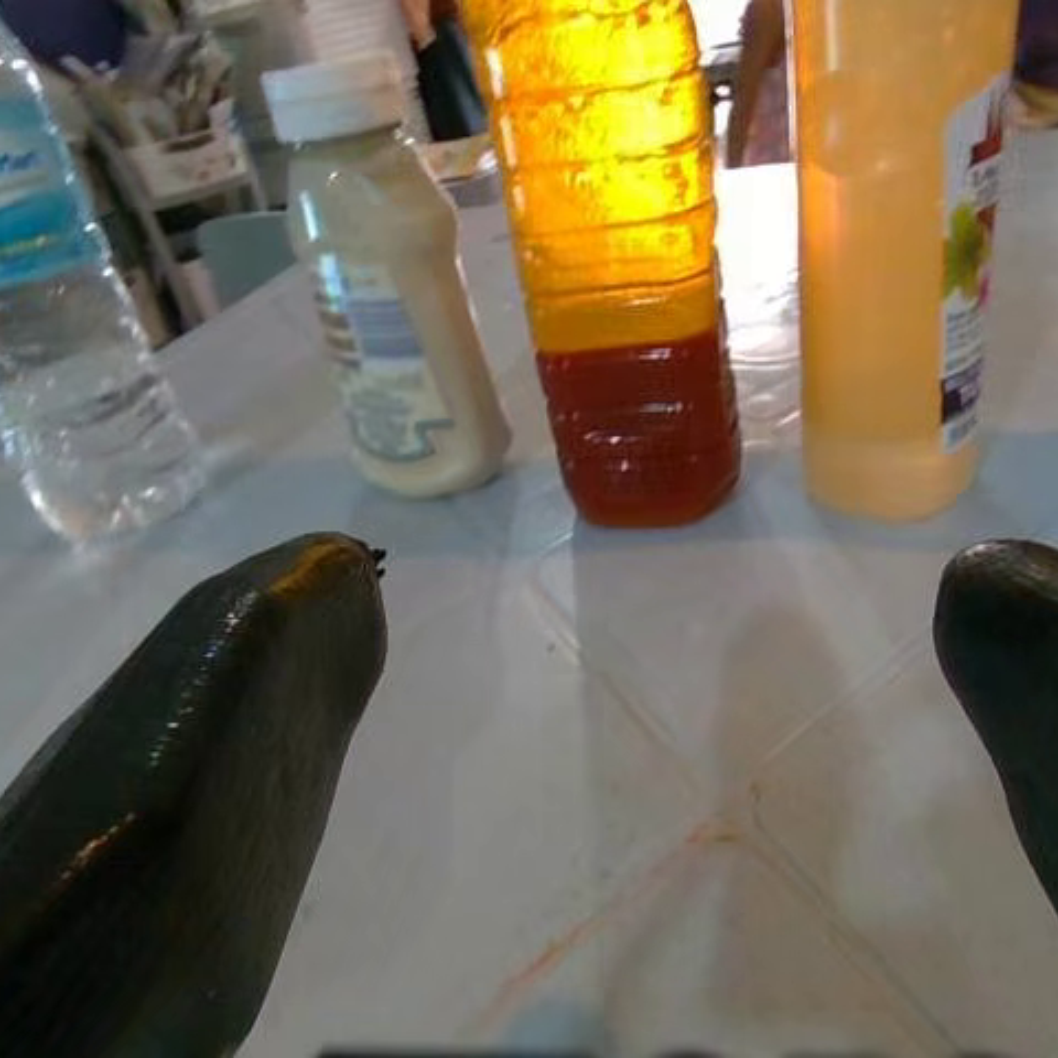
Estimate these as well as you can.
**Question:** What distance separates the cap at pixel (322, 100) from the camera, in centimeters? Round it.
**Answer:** 26 cm

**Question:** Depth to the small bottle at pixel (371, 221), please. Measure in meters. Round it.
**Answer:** 0.27 m

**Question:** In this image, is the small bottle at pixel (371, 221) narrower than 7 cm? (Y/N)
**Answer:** Y

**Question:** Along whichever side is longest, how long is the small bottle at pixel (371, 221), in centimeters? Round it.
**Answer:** 14 cm

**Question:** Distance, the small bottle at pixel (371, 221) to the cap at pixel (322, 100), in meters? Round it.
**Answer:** 0.03 m

